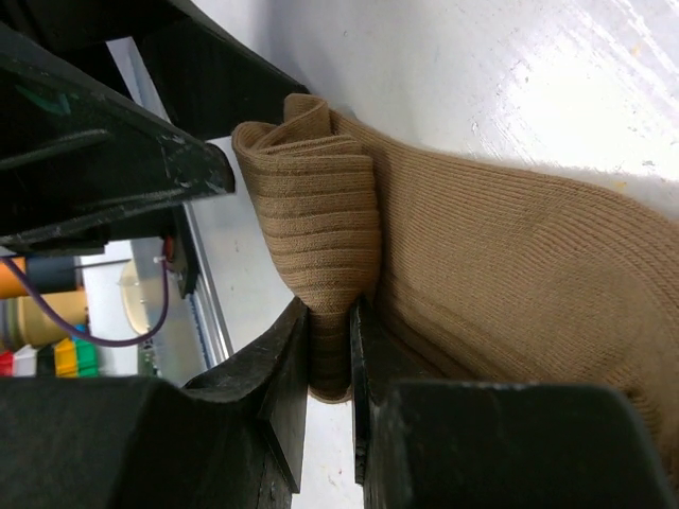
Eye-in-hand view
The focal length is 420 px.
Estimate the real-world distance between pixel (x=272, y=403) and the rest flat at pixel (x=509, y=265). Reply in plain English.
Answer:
My estimate is 6.5cm.
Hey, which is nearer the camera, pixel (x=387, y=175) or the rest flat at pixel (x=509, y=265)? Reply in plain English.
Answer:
The rest flat at pixel (x=509, y=265) sits closer.
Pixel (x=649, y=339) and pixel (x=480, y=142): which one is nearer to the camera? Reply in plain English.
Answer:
That's pixel (x=649, y=339).
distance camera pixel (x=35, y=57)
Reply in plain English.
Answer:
The depth is 11.1cm.
